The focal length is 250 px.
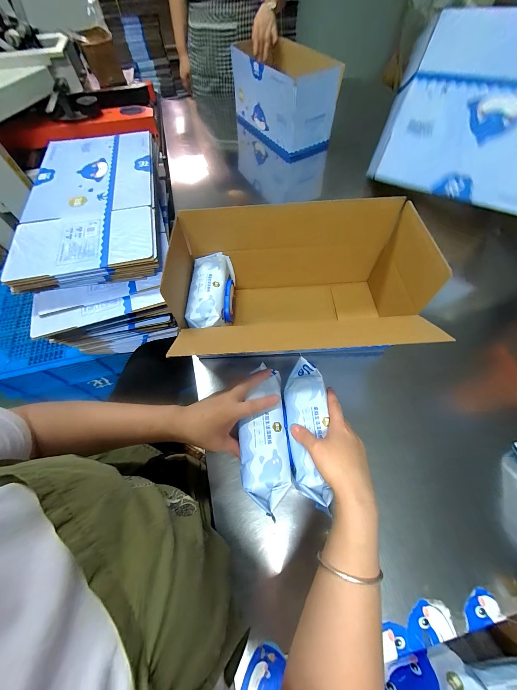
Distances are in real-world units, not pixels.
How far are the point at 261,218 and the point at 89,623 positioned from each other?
0.52 meters

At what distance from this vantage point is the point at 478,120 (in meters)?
0.58

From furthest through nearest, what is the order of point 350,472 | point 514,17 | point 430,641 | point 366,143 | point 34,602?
point 366,143 > point 514,17 > point 430,641 > point 350,472 > point 34,602

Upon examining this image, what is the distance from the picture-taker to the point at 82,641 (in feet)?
0.45

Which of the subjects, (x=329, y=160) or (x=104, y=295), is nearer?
(x=104, y=295)

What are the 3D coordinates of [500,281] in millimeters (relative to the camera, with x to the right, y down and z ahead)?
(1098, -288, 1133)

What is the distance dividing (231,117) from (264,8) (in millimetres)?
566

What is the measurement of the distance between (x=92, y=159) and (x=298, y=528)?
3.657 ft

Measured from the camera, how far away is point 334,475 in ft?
0.95

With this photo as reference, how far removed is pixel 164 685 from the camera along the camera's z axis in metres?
0.14

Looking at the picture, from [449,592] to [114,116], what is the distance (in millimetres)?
1781

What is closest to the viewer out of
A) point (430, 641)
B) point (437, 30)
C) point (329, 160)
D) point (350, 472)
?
point (350, 472)

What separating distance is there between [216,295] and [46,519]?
377 millimetres

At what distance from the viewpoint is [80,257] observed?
0.55 m

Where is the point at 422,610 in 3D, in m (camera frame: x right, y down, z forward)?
(0.230, 0.372, 0.350)

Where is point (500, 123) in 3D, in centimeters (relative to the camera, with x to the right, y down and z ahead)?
(54.3, -49.7, 56.0)

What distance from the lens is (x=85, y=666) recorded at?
0.13 m

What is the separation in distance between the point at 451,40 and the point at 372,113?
0.82 m

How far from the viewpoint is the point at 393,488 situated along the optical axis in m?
0.42

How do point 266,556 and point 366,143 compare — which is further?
point 366,143

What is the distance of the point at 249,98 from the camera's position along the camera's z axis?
1.03 m

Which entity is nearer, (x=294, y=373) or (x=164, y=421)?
(x=164, y=421)

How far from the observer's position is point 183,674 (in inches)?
5.89
